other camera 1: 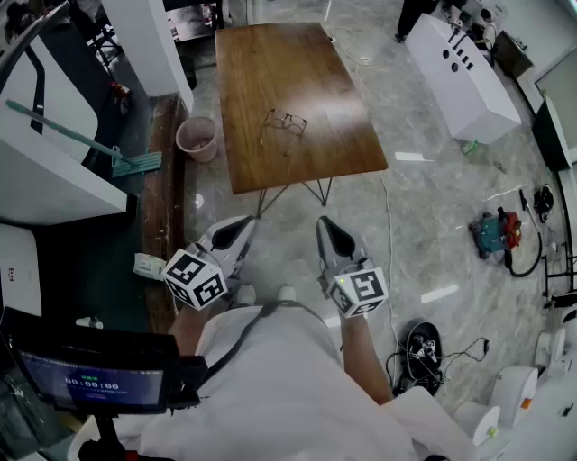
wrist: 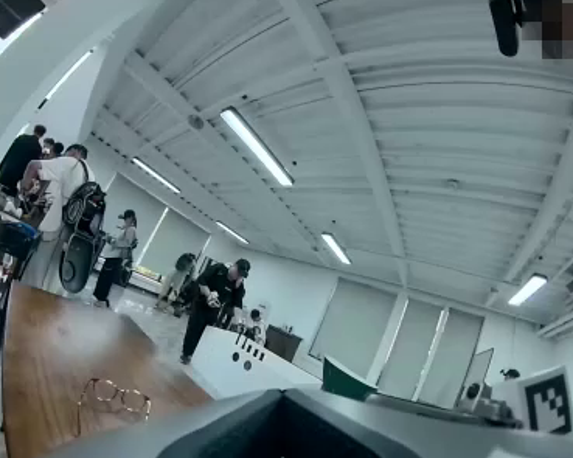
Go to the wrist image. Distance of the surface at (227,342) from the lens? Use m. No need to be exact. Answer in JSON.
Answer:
{"value_m": 2.4}
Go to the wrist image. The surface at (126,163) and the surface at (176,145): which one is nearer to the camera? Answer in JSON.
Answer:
{"value": "surface at (176,145)"}
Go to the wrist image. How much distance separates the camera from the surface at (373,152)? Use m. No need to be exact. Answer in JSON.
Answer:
{"value_m": 2.2}
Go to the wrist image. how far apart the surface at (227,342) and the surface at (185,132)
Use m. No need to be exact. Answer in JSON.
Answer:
{"value_m": 3.0}
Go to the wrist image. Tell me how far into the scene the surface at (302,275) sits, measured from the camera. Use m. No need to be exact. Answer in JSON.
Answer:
{"value_m": 4.9}
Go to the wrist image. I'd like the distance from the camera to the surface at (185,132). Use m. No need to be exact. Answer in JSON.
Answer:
{"value_m": 3.3}
